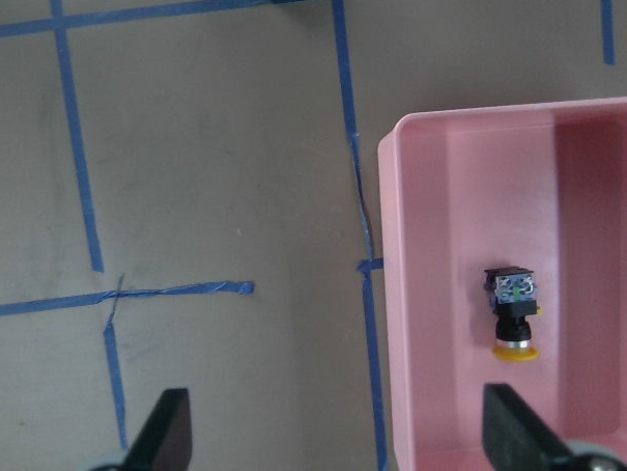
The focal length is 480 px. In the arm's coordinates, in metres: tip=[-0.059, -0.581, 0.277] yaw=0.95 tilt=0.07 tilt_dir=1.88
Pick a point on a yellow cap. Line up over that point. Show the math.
Yellow cap: pixel (506, 354)
Going straight down, the gripper lands at: (301, 273)
Gap right in the image ≈ 0.174 m
Gap up in the image ≈ -0.071 m
Image right, in the arm's axes = (cos(yaw), sin(yaw)) = (cos(0.95), sin(0.95)) = (0.582, 0.813)
Image up, in the arm's axes = (-sin(yaw), cos(yaw)) = (-0.813, 0.582)
Move = gap right · image right + gap up · image up = 0.174 · (0.582, 0.813) + (-0.071) · (-0.813, 0.582) = (0.159, 0.100) m
Target = tip + move = (-0.059, -0.581) + (0.159, 0.100) = (0.100, -0.481) m
Distance to move = √(0.159² + 0.100²) = 0.188 m
Lined up before moving (within 0.02 m)? 0.188 ≥ 0.02, so no
